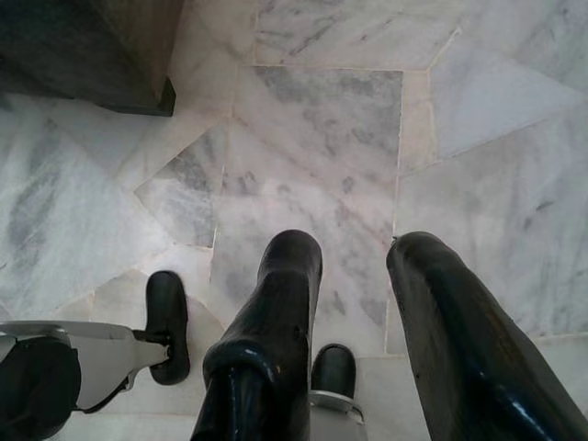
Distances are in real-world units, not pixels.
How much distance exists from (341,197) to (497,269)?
0.944ft

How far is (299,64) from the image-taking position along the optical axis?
694 mm

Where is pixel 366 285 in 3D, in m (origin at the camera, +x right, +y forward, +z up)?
(0.122, 0.633, -0.114)

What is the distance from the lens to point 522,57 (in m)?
0.660

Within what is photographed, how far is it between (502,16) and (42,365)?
850 mm

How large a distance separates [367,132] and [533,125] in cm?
28.7

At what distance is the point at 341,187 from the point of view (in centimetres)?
65.7

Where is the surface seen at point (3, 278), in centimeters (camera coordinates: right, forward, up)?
(-55.0, 69.9, -11.4)

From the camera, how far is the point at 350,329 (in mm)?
627

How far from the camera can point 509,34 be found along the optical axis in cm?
66.7

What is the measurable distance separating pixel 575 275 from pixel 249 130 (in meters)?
0.608

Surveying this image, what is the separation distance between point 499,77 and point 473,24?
112 mm

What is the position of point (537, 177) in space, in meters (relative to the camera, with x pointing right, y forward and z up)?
(0.415, 0.632, 0.070)

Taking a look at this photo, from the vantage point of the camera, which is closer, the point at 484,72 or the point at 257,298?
the point at 257,298

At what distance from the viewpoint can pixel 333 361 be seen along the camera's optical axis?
0.602m

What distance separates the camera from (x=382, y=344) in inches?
24.35

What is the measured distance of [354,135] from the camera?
667 mm

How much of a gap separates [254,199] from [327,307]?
22.7 centimetres

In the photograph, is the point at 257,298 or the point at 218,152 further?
the point at 218,152

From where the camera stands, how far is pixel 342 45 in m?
0.691

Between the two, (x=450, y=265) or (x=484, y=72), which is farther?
(x=484, y=72)
